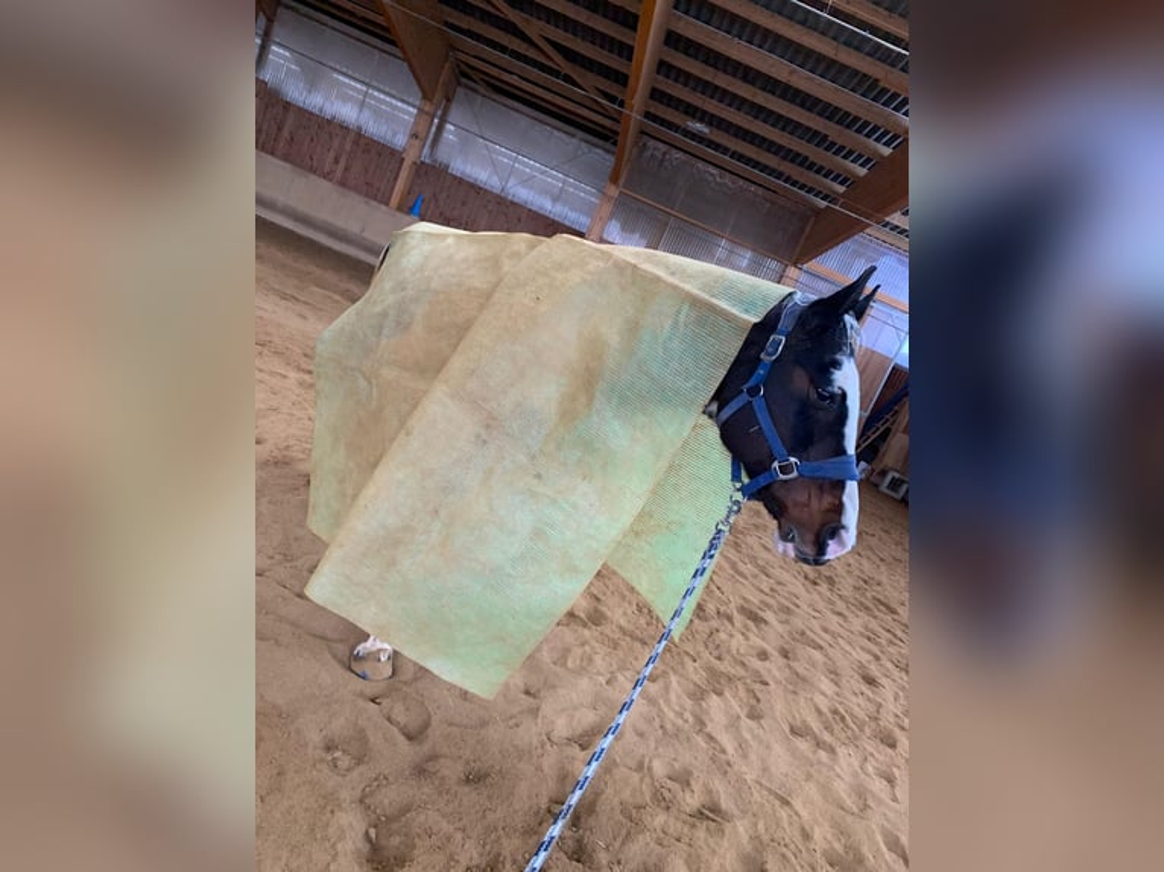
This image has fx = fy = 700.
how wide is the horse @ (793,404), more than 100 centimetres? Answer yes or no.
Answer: no
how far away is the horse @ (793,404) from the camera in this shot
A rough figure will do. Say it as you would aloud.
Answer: two hundred centimetres
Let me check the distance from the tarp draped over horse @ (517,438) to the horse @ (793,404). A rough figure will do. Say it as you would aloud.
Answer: seventy-nine centimetres
